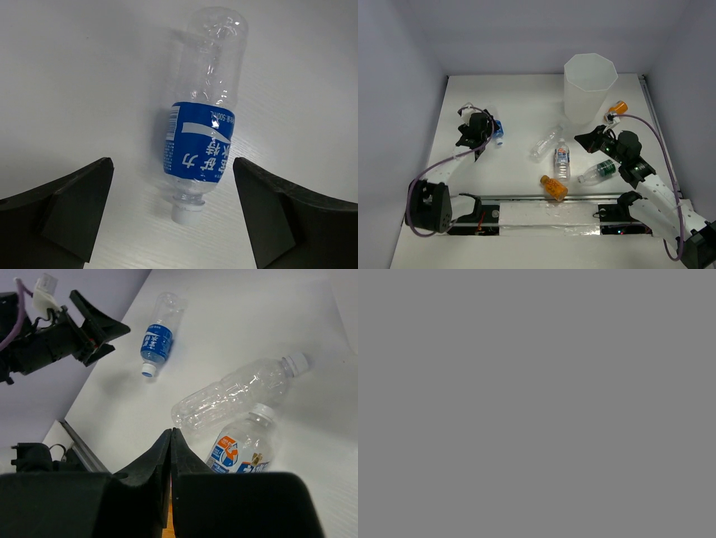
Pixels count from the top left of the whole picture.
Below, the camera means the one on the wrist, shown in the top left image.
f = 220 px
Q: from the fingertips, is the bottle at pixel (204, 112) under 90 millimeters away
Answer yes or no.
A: Yes.
